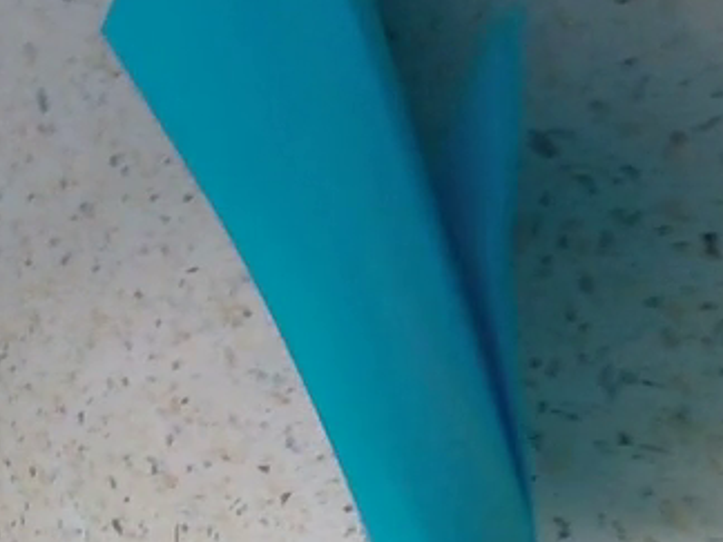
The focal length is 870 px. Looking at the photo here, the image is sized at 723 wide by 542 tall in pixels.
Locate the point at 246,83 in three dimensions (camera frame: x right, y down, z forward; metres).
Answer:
(-0.021, -0.035, 0.168)

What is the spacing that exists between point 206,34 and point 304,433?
0.080 meters

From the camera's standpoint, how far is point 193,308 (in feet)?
0.628

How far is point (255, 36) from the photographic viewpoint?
0.163 metres

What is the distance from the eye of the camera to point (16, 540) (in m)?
0.266

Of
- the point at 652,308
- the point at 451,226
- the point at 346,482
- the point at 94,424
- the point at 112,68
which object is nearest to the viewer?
the point at 652,308

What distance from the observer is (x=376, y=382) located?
15.6 centimetres

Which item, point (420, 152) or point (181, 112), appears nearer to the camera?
point (420, 152)

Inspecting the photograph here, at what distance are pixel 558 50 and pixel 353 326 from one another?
6.2 centimetres

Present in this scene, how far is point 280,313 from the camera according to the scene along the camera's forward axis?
173mm

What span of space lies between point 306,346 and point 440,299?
4.0cm

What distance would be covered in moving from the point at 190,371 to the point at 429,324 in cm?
7.3

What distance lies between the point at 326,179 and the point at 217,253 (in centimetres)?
3.7

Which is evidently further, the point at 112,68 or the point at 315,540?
the point at 112,68

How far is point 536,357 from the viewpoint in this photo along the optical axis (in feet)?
0.441

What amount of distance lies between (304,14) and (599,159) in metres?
0.060

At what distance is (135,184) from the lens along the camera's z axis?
19.8 cm

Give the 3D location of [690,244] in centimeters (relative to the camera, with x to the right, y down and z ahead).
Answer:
(4.5, -0.4, 11.5)

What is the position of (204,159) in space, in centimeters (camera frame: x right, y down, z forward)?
(-3.1, -2.2, 18.1)

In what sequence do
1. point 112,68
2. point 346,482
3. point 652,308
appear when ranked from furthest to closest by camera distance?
point 112,68 → point 346,482 → point 652,308

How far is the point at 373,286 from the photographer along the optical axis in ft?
0.498

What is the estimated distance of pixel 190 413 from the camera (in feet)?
0.650

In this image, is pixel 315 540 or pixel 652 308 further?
pixel 315 540
